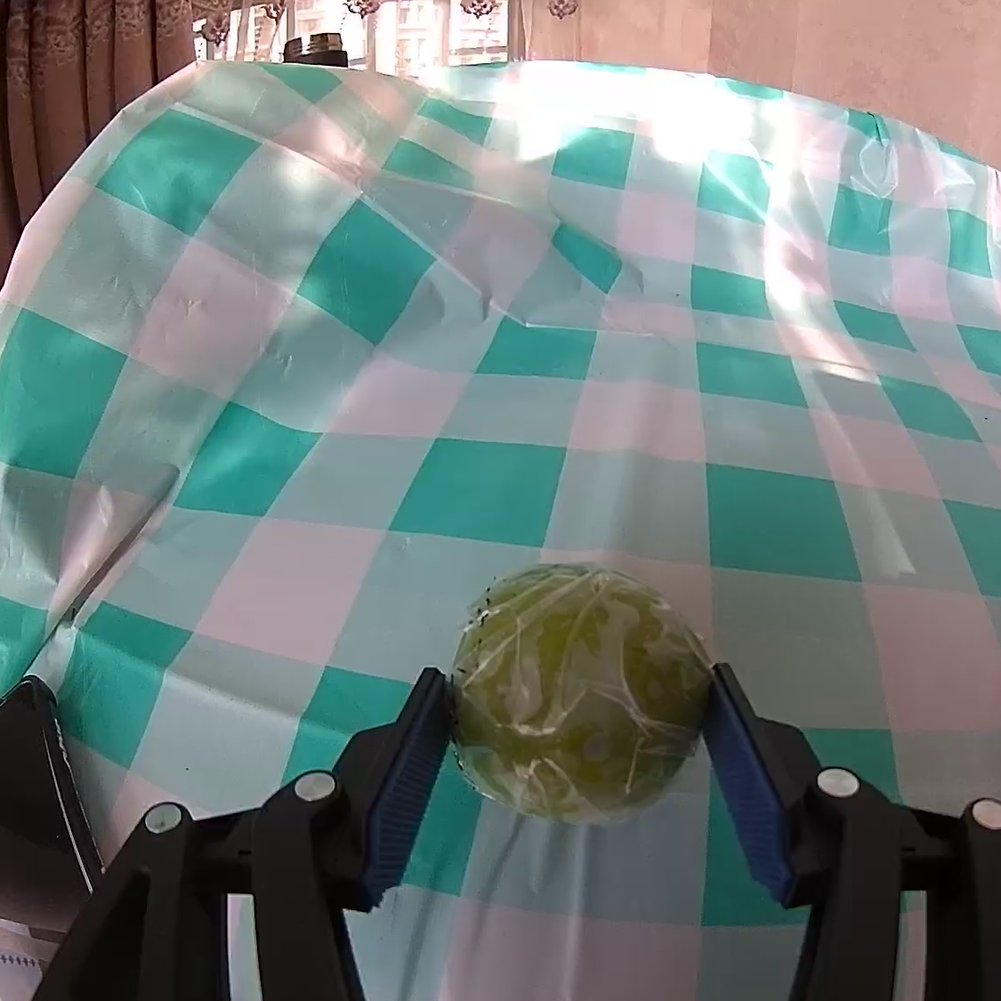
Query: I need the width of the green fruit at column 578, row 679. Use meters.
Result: It measures about 0.049 meters.
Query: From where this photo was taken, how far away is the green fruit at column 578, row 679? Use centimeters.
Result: 9.5 centimeters from the camera.
